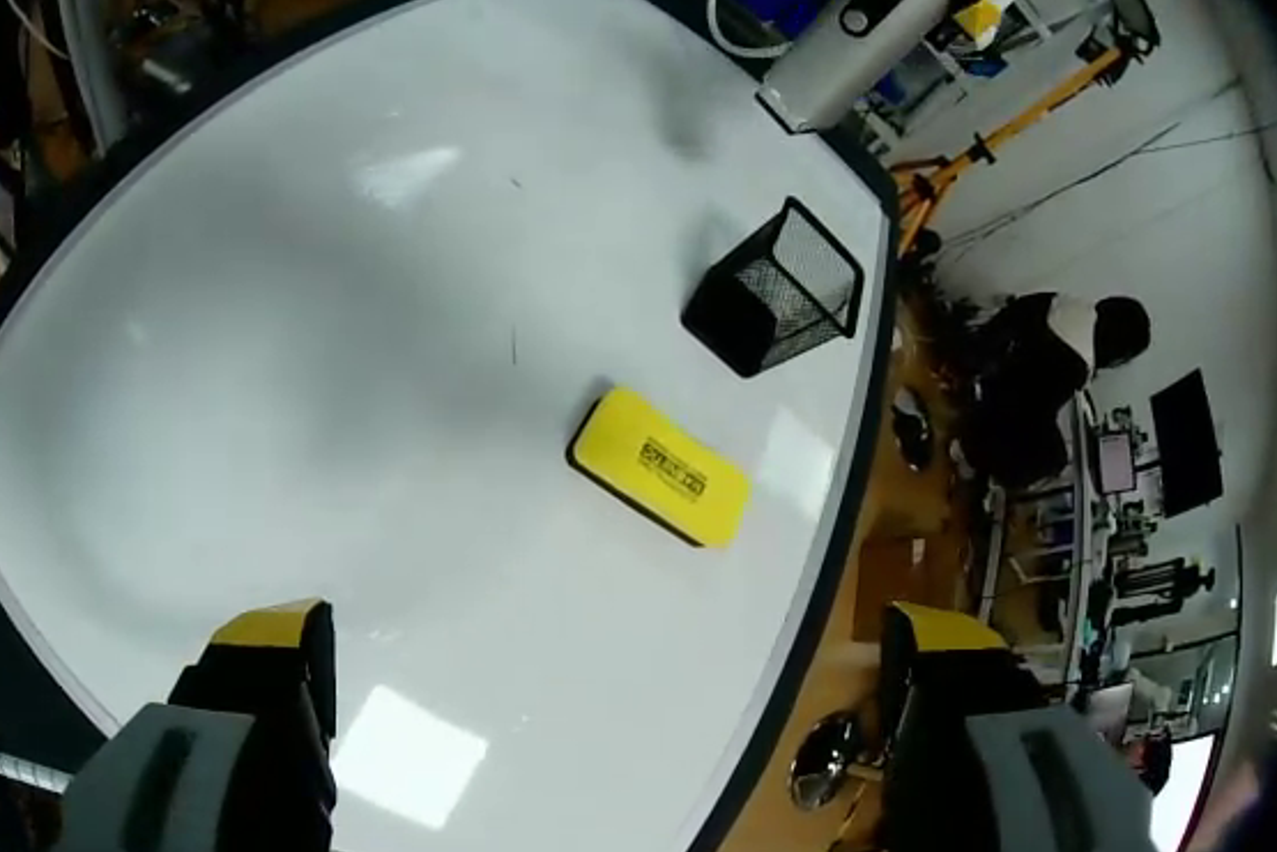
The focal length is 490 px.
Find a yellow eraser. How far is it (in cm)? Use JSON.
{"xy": [629, 447], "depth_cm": 26.7}
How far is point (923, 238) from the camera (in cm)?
164.9
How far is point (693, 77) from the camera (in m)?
0.461
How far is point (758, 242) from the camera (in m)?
0.276
